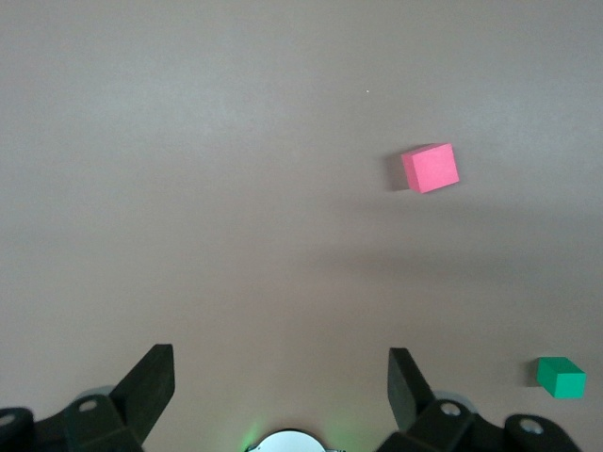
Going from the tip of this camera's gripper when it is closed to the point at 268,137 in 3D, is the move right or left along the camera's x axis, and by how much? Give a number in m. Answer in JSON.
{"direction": "left", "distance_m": 0.048}

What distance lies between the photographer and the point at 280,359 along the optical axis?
673mm

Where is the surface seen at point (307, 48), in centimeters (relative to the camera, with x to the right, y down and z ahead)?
(0.5, -27.8, 55.6)

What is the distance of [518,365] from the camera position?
676 millimetres

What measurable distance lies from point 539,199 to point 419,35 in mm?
333

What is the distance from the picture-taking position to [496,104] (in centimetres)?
57.4

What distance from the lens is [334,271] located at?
63.5 centimetres

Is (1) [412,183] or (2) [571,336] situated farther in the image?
(2) [571,336]

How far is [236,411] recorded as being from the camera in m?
0.698

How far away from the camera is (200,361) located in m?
0.674

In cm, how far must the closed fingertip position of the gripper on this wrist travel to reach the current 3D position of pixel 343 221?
46.4

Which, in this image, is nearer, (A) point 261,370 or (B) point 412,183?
(B) point 412,183

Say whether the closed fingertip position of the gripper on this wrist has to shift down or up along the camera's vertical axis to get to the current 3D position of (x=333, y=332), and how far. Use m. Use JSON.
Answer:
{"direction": "down", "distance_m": 0.124}

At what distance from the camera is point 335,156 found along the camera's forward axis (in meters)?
0.592

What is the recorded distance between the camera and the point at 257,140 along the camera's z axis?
587mm

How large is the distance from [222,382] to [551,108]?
0.736 m

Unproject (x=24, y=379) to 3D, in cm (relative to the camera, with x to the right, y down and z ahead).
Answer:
(-52.9, 28.1, 68.3)

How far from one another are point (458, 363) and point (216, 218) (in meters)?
0.513

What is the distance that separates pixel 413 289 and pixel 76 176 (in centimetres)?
60.2

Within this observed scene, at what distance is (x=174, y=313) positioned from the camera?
653 millimetres

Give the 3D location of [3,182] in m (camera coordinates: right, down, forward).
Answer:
(-0.501, -0.080, 0.602)

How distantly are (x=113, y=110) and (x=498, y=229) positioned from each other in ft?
2.179

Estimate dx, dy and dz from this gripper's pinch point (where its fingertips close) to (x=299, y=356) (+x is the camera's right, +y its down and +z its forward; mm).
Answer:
(1, 171, 507)

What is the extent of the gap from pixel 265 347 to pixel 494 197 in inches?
18.76

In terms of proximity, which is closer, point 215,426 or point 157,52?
point 157,52
